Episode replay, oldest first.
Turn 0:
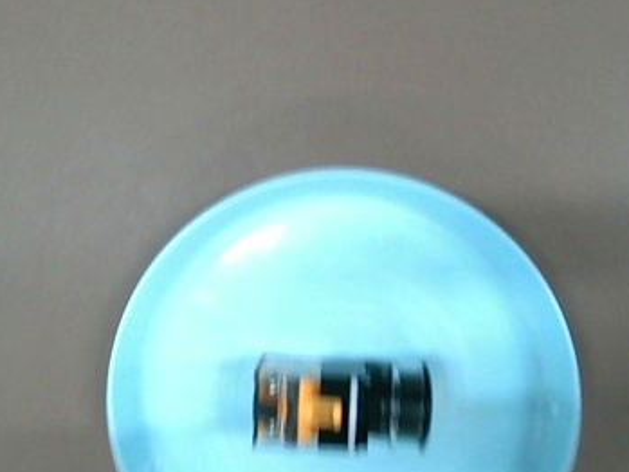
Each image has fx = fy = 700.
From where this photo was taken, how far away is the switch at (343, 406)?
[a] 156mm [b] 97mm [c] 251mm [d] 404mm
c
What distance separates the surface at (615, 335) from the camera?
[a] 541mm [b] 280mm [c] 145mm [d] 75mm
b
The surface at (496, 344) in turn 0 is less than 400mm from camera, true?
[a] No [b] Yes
b
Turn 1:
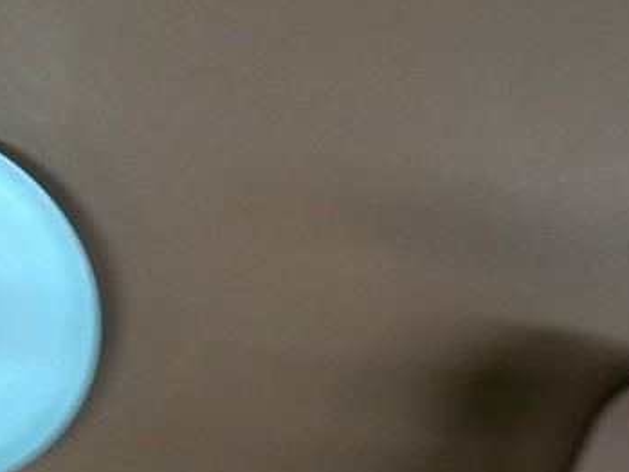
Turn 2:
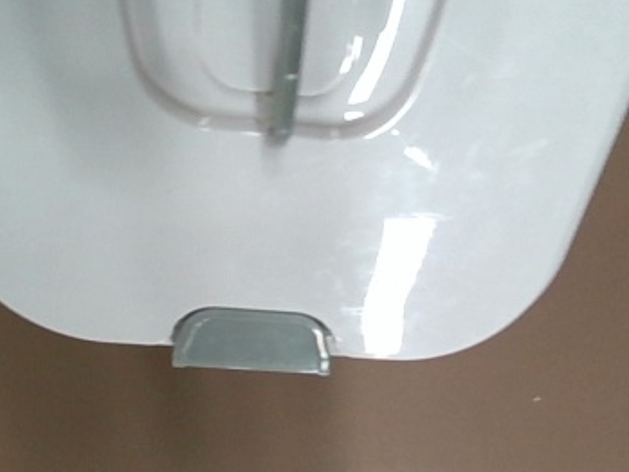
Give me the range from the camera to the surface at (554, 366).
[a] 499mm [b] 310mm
a
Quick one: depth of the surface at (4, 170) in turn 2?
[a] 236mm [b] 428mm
a
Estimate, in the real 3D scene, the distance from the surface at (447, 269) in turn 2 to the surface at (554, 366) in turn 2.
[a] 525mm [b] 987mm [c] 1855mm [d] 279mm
d
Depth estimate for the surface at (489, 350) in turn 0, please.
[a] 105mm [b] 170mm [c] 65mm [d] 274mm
d
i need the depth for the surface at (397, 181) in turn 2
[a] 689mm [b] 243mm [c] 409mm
b
